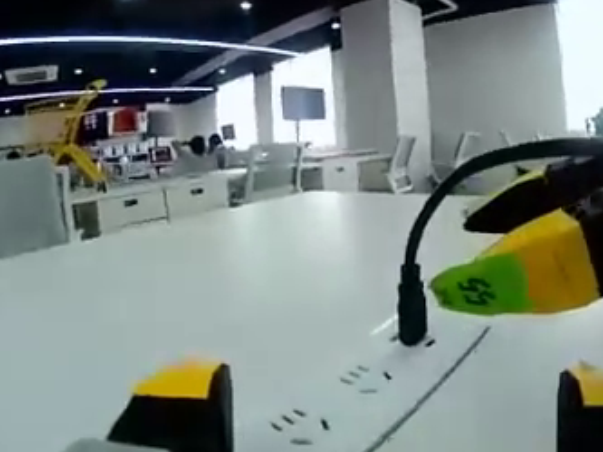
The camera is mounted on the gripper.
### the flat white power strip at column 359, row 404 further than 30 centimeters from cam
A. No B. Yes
A

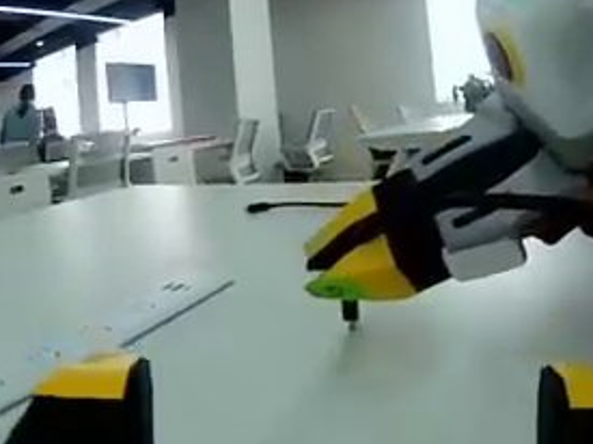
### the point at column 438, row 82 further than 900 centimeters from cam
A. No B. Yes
A

